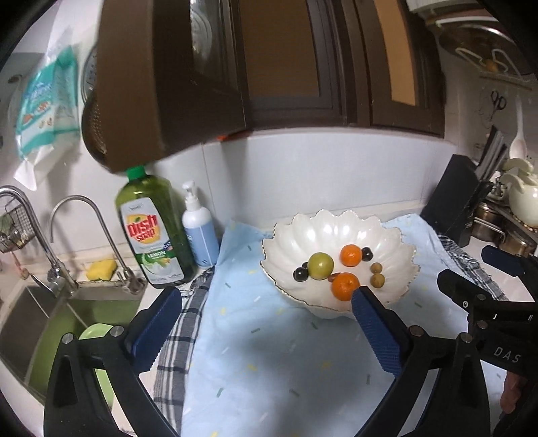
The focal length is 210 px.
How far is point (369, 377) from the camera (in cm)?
19.4
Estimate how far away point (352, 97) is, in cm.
42.9
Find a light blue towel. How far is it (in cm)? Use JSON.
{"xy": [271, 369], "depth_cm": 22.9}
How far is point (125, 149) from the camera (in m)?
0.112
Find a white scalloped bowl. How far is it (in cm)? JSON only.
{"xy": [325, 232], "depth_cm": 45.2}
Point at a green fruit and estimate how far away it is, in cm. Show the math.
Pixel: (320, 263)
Endpoints: (307, 266), (333, 266)
Apparent size = 333 - 307 = 26 px
Actual size ≈ 4.6 cm
Depth = focal length · actual size / apparent size = 210 · 4.6 / 26 = 37.2 cm
